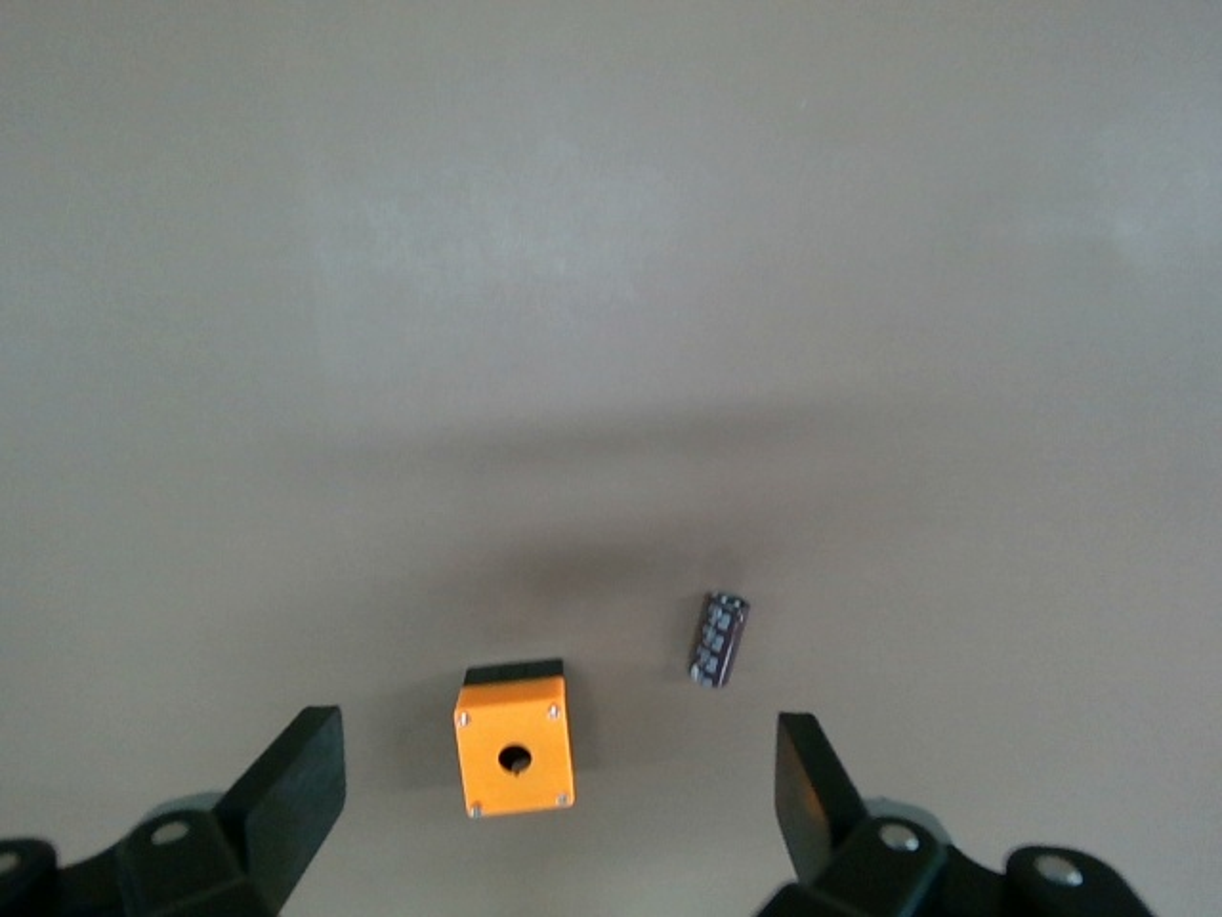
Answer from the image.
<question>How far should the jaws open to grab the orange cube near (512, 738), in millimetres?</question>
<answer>74mm</answer>
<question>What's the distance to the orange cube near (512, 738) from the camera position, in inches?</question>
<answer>19.1in</answer>
